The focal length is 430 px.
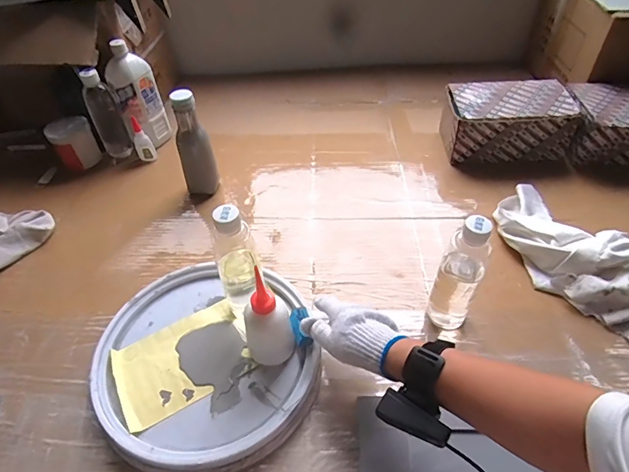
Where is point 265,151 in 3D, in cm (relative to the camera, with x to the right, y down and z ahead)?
(-11.4, -19.6, 99.8)

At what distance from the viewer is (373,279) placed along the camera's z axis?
70.8cm

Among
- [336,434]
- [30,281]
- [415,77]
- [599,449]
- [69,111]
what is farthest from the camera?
[415,77]

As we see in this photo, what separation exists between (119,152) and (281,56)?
98.3 centimetres

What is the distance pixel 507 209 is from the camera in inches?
31.17

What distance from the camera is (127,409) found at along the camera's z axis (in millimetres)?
536

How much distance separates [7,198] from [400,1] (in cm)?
119.4

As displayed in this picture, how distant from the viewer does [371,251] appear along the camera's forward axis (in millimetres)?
747

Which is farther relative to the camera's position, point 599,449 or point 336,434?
point 336,434

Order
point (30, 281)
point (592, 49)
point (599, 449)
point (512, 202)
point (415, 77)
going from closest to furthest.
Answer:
1. point (599, 449)
2. point (30, 281)
3. point (512, 202)
4. point (592, 49)
5. point (415, 77)

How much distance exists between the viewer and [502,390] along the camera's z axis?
376 millimetres

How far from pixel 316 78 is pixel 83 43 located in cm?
59.9

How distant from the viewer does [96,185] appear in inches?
36.32

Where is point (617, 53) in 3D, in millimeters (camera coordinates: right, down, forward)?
(682, -411, 967)

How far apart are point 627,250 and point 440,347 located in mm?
413

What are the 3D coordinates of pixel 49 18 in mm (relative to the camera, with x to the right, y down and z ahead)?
(-533, -439, 865)

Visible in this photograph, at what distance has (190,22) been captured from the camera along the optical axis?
163.9 centimetres

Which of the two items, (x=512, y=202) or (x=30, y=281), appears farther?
(x=512, y=202)

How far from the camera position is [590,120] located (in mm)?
839

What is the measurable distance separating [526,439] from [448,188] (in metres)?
0.605

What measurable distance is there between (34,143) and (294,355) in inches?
35.40

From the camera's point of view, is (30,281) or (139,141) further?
(139,141)

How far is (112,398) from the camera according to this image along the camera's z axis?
21.33 inches
